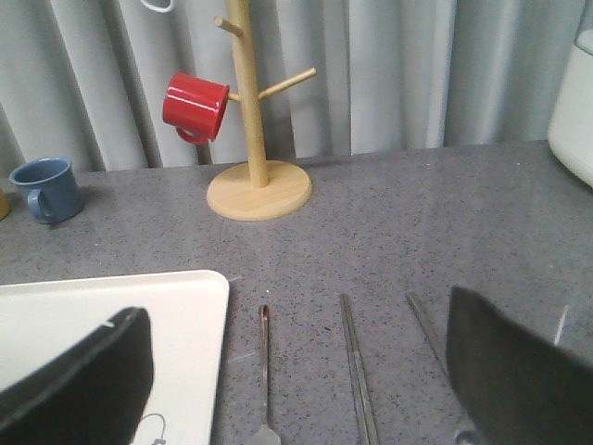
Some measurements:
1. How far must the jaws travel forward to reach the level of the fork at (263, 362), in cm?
23.3cm.
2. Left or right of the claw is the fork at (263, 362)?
Left.
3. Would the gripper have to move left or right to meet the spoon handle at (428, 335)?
Right.
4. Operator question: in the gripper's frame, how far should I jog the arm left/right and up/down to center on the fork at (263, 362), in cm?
Left 3.1cm / down 19.4cm.
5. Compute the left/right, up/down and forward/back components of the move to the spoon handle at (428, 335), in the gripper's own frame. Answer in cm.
Right 11.7cm / down 17.9cm / forward 25.3cm.
